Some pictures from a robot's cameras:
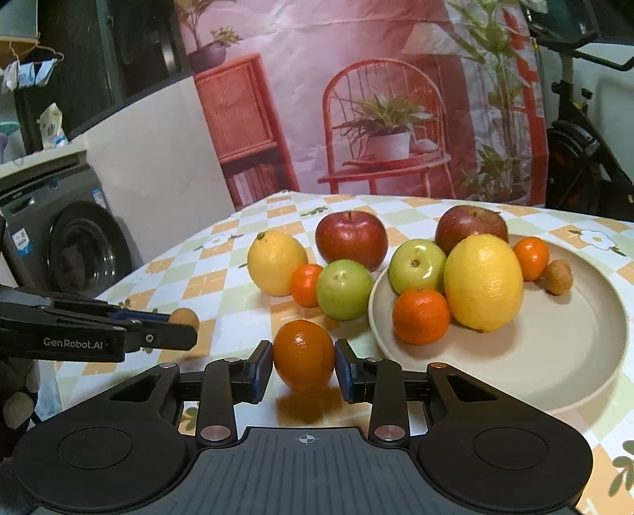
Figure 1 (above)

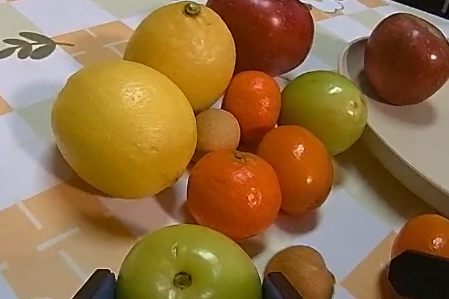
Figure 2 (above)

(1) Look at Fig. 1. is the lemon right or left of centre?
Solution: Right
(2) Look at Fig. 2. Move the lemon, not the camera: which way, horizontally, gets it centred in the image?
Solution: Right
